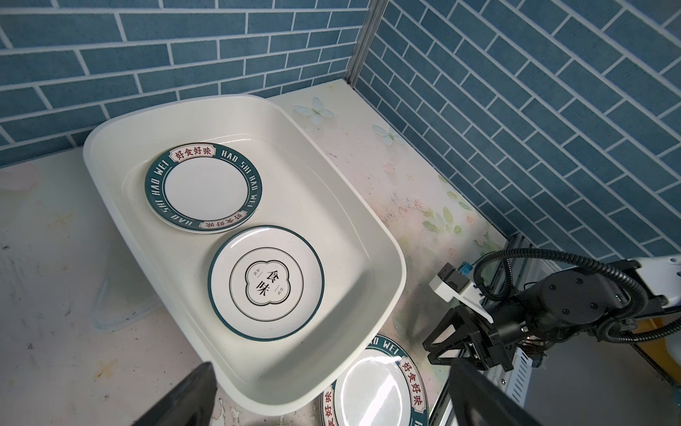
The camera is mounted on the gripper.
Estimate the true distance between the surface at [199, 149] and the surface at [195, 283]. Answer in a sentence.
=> A straight line from the surface at [199, 149] to the surface at [195, 283] would be 0.234 meters long.
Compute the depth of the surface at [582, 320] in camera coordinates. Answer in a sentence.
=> The z-distance from the camera to the surface at [582, 320] is 0.265 meters.
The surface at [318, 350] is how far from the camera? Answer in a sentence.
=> The distance between the lens and the surface at [318, 350] is 0.368 meters.
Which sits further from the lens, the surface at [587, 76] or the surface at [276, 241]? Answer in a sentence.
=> Seen from the camera, of the surface at [276, 241] and the surface at [587, 76] the further one is the surface at [587, 76].
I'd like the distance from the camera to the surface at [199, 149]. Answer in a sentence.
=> From the viewpoint of this photo, the surface at [199, 149] is 0.444 meters away.
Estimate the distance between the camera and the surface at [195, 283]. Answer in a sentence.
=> The distance between the lens and the surface at [195, 283] is 0.362 meters.
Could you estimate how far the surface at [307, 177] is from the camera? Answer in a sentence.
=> The z-distance from the camera to the surface at [307, 177] is 0.499 meters.
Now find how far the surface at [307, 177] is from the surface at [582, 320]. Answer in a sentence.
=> The segment joining the surface at [582, 320] and the surface at [307, 177] has a length of 0.451 meters.
